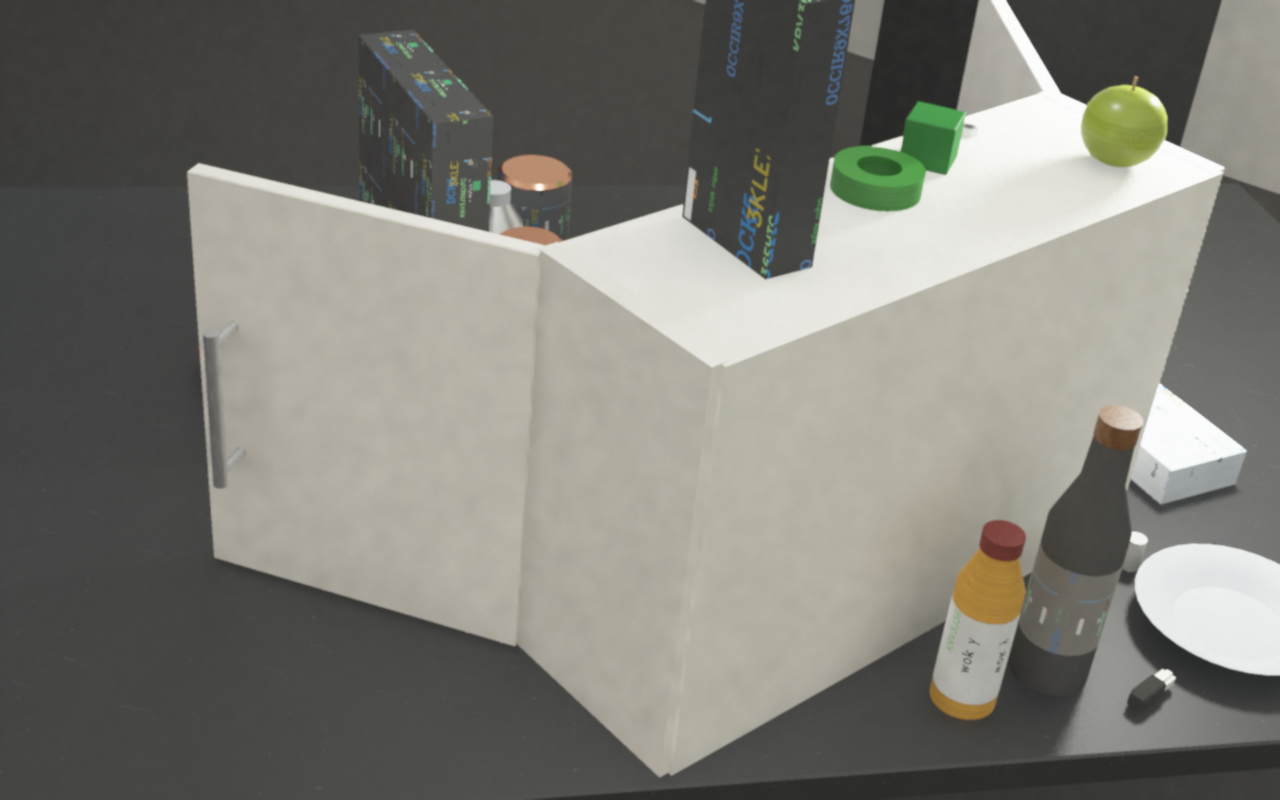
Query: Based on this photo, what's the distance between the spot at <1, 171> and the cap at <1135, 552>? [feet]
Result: Taking depth into account, the spot at <1, 171> and the cap at <1135, 552> are 8.1 ft apart.
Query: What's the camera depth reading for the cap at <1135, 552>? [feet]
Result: Measured from the camera, the cap at <1135, 552> is 4.5 ft away.
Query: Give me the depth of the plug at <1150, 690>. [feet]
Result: The z-distance from the camera to the plug at <1150, 690> is 4.1 ft.
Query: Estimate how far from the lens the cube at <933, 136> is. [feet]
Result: From the viewpoint of this photo, the cube at <933, 136> is 3.9 ft away.
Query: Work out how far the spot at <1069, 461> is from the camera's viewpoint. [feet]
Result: The spot at <1069, 461> appears at a camera distance of 4.3 ft.
